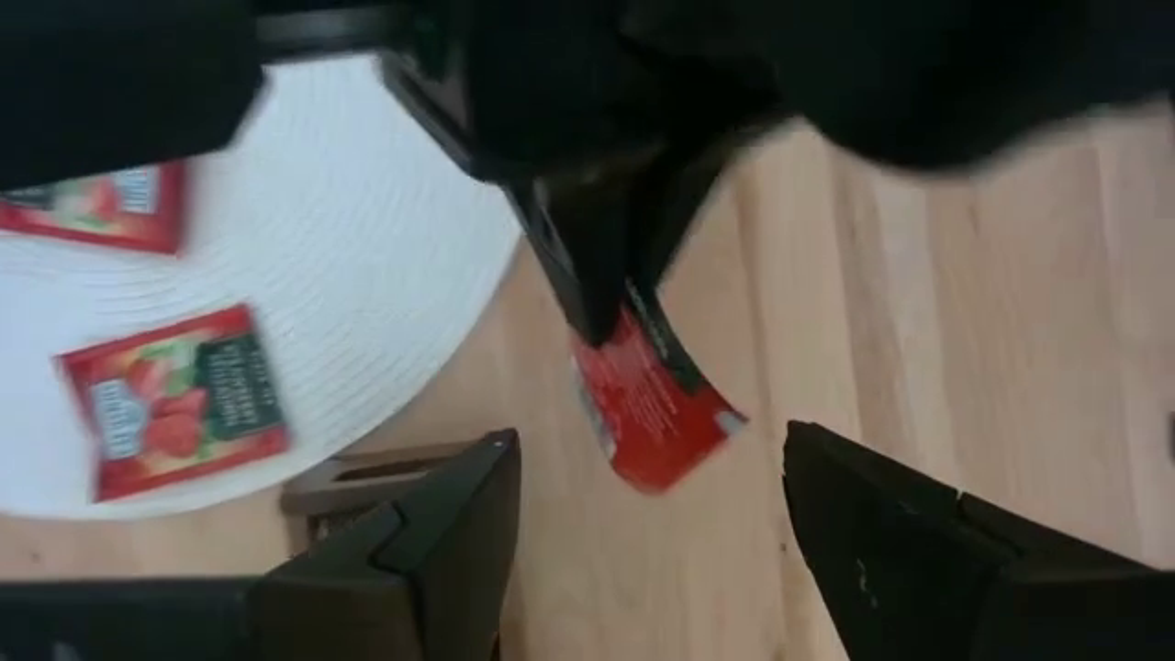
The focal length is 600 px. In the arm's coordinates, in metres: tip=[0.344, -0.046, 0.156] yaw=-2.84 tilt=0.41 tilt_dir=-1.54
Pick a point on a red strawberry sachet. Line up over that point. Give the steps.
Red strawberry sachet: at (173, 384)
Where the gripper would land: (613, 419)
Offset right in the image: about -0.171 m
Offset up in the image: about 0.005 m
Image right, in the arm's axes = (cos(yaw), sin(yaw)) = (cos(-2.84), sin(-2.84)) = (-0.955, -0.297)
Image up, in the arm's axes = (-sin(yaw), cos(yaw)) = (0.297, -0.955)
Move = offset right * image right + offset up * image up = -0.171 * (-0.955, -0.297) + 0.005 * (0.297, -0.955) = (0.165, 0.046) m
Target = tip + move = (0.344, -0.046) + (0.165, 0.046) = (0.509, 0.000) m
Distance to move = sqrt(0.165^2 + 0.046^2) = 0.171 m
Lined up to begin with (within 0.02 m)? 0.171 >= 0.02, so no
